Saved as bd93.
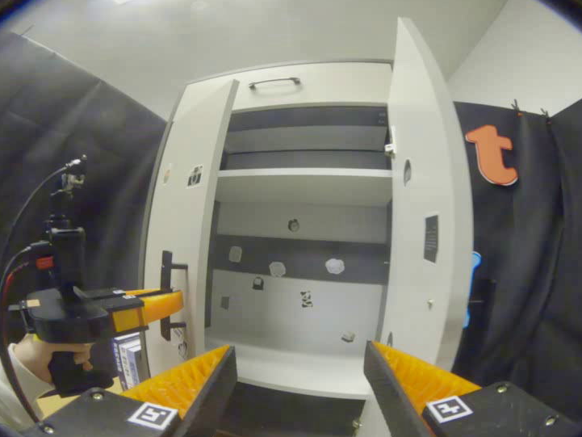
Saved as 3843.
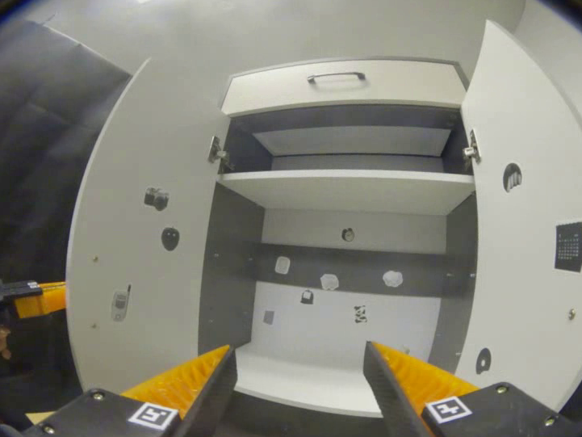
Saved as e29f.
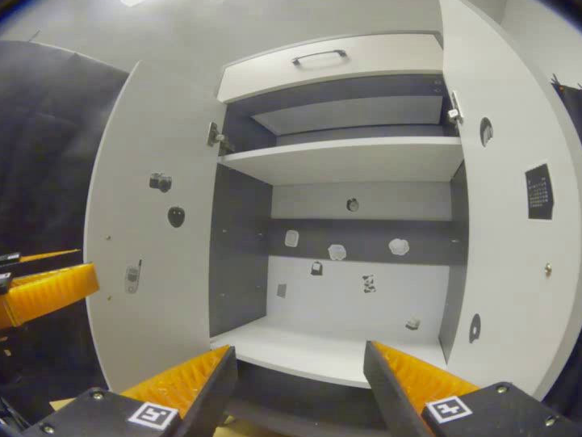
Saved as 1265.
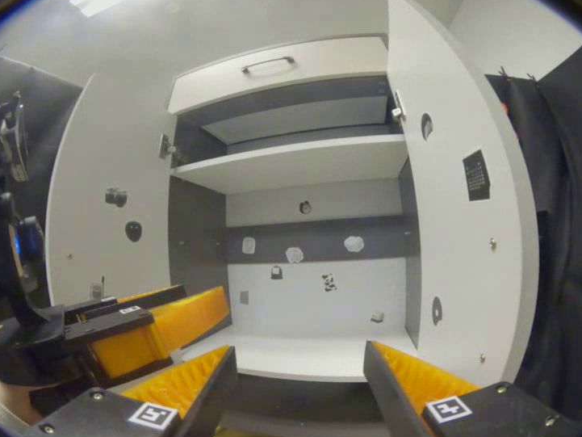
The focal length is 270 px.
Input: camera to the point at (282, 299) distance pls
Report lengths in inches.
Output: approximately 26.4 inches
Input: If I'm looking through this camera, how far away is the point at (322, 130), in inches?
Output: approximately 27.4 inches
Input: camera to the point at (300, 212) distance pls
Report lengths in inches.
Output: approximately 26.8 inches
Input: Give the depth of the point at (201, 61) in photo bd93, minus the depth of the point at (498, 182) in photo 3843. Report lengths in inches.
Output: 56.2 inches
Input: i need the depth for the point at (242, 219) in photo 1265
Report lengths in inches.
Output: approximately 28.6 inches
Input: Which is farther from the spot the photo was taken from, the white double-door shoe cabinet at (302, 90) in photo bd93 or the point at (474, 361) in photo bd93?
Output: the point at (474, 361) in photo bd93
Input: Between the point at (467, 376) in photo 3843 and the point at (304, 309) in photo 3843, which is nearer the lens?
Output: the point at (467, 376) in photo 3843
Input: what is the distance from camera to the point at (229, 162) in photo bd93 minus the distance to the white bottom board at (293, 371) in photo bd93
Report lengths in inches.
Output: approximately 13.2 inches
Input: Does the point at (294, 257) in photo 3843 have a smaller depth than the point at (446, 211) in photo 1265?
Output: no
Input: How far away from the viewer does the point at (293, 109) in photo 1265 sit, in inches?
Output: approximately 22.6 inches
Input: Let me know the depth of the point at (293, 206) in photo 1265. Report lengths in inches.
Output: approximately 27.1 inches
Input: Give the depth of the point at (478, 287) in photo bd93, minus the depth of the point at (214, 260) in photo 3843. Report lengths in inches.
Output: 5.1 inches
